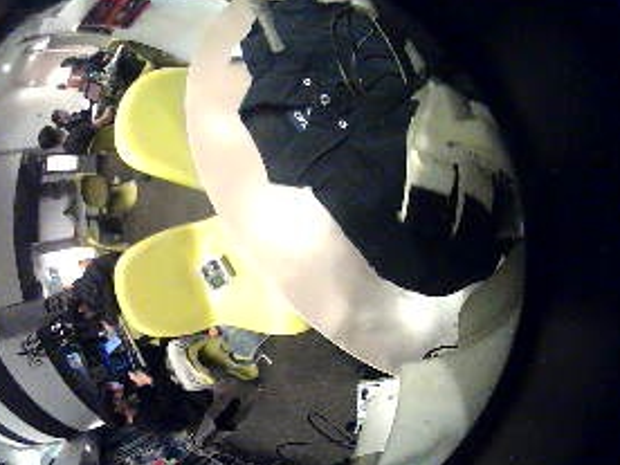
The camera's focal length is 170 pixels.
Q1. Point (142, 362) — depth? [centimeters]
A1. 52.0 centimetres

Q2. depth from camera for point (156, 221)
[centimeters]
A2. 139.2 centimetres

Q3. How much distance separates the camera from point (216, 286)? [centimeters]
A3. 61.1 centimetres

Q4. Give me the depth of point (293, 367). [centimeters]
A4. 107.0 centimetres

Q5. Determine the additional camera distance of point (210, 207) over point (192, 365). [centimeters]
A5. 46.7 centimetres

